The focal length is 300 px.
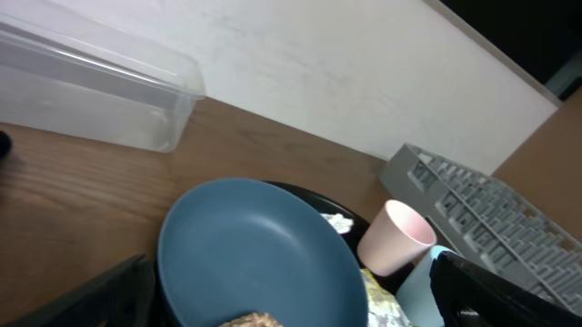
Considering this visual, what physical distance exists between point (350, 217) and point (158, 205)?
27.5 cm

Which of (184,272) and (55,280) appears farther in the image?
(184,272)

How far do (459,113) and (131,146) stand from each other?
31.06 inches

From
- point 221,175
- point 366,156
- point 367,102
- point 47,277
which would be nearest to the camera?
point 47,277

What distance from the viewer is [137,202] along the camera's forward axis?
30.7 cm

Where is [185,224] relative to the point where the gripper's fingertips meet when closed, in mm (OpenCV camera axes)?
(-98, 22, 175)

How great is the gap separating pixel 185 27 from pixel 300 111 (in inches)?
11.18

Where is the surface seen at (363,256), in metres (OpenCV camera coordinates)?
(0.094, 0.125, 0.399)

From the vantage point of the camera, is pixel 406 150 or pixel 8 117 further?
pixel 406 150

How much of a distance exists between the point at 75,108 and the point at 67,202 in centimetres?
11.1

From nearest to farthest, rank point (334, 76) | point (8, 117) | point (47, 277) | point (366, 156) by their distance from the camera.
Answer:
point (47, 277), point (8, 117), point (334, 76), point (366, 156)

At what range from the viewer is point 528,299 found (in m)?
0.062

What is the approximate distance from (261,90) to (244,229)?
36.6 cm

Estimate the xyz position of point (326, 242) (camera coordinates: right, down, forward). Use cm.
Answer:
(3.7, 8.9, 33.8)

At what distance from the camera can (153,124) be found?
358 millimetres

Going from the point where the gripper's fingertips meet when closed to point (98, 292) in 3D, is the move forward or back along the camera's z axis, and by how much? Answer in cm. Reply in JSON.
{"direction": "back", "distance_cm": 2.6}

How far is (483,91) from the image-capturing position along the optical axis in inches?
30.28

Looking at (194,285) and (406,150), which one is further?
(406,150)

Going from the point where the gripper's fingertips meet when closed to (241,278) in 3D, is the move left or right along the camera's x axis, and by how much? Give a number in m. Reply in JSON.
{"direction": "left", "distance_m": 0.050}

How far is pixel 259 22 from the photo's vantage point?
538mm

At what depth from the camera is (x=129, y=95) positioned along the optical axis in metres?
0.321

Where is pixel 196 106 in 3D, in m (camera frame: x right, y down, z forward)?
(-0.177, -0.105, 0.540)

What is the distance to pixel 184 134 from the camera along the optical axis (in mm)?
449

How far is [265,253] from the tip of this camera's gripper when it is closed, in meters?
0.241

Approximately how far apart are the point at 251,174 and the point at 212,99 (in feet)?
0.755

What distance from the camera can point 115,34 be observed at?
39.7 centimetres

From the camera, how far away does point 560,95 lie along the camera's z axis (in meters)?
0.889
